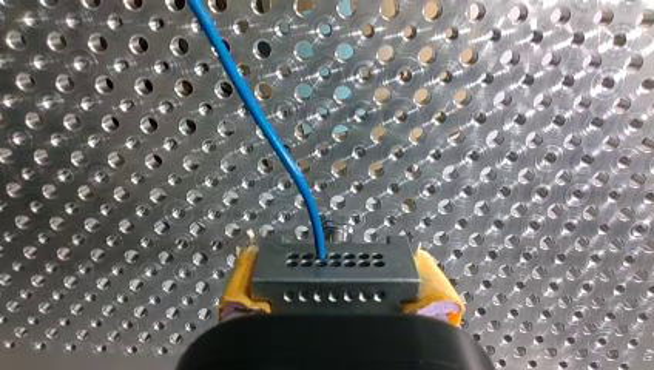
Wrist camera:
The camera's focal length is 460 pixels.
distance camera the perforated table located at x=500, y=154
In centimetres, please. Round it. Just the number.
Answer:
25
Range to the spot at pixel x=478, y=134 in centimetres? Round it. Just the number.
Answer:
24
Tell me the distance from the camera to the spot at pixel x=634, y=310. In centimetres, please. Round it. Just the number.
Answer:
29
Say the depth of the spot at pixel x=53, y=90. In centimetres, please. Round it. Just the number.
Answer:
24
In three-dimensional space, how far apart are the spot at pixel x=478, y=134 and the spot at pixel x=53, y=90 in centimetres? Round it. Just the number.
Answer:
22
